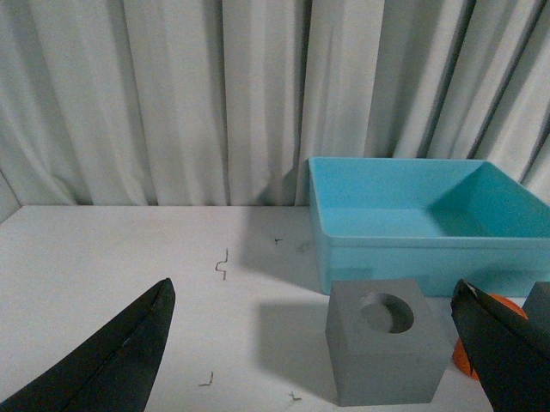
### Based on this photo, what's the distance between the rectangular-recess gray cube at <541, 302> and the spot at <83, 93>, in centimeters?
64.9 centimeters

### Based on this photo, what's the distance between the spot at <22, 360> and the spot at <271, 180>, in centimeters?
42.5 centimeters

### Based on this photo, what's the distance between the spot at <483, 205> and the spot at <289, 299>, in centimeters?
38.7 centimeters

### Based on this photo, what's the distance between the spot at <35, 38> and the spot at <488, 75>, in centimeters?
66.3 centimeters

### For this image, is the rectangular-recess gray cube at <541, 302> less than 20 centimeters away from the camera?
No

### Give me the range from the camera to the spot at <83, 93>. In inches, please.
20.1 inches

